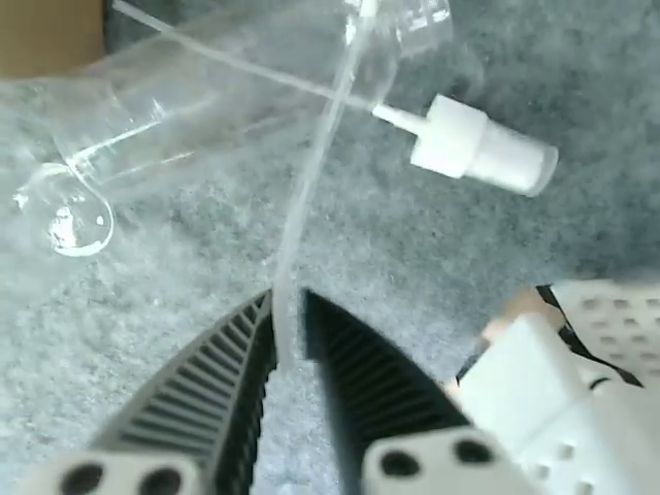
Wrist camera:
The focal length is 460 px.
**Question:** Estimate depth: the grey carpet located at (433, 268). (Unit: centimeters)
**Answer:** 18.0 cm

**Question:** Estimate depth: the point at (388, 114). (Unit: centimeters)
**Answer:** 15.3 cm

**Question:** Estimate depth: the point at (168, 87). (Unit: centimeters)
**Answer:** 15.9 cm

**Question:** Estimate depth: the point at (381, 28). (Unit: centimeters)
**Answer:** 14.8 cm

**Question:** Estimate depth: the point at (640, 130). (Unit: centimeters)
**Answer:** 15.4 cm

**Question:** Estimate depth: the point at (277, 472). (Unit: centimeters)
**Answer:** 22.5 cm

